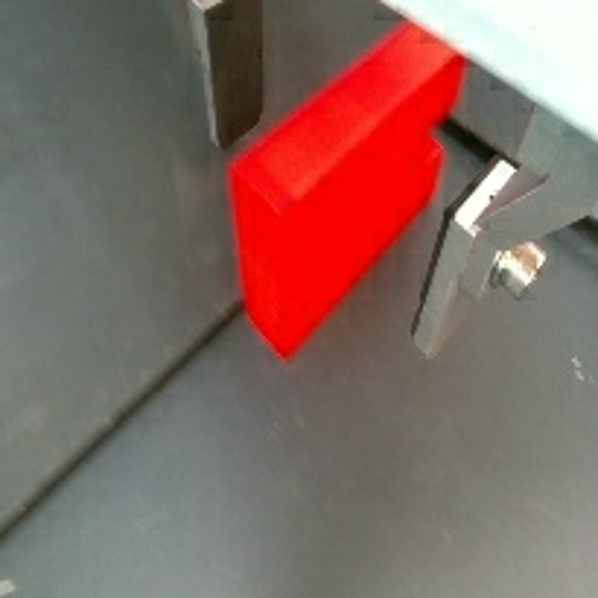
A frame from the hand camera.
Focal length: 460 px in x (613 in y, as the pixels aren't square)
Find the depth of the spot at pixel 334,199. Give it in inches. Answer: 6.1 in.
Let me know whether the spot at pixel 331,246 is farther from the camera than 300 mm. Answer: No.
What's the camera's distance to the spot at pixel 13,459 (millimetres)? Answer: 148 mm.
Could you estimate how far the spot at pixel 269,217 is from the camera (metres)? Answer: 0.138 m.
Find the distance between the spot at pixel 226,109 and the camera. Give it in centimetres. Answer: 16.0 cm.
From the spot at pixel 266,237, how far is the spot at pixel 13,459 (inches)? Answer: 3.9 in.
